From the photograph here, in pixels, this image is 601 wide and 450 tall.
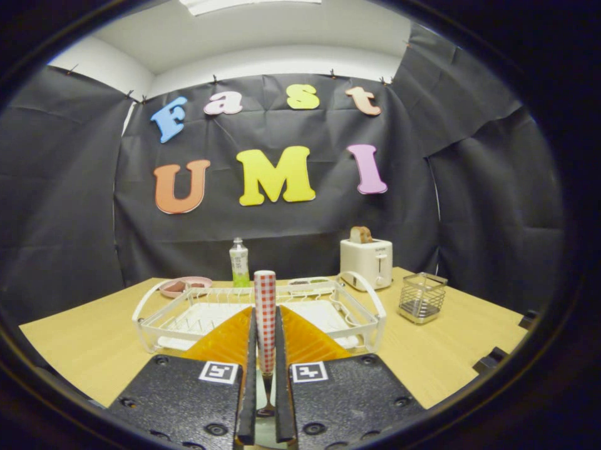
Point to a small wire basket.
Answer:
[422,297]

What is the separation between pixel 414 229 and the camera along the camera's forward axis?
98.0 centimetres

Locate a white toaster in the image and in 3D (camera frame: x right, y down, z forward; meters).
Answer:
(366, 262), at (0.214, 0.135, 0.610)

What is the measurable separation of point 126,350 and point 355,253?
2.298 feet

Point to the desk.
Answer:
[81, 344]

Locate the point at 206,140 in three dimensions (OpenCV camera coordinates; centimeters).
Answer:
(-47.7, -52.3, 89.1)

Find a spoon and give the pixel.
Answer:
(265, 312)

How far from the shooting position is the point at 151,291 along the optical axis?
325mm

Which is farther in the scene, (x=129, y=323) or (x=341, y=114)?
(x=341, y=114)

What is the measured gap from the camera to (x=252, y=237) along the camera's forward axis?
896 mm

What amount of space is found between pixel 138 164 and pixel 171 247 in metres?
0.597

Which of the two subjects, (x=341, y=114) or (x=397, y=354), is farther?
(x=341, y=114)

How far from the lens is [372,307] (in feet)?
1.544

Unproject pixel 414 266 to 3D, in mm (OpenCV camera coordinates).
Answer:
(652, 256, 976)

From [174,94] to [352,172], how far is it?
1.299m

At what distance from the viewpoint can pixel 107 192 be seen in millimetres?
694

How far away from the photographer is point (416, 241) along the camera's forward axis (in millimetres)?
977

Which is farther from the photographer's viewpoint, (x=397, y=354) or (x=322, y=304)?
(x=322, y=304)

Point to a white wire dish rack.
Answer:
[362, 300]

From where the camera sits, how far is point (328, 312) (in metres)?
0.448

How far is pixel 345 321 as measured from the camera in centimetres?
39.2

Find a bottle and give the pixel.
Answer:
(239, 262)

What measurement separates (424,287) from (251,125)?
1.083 metres
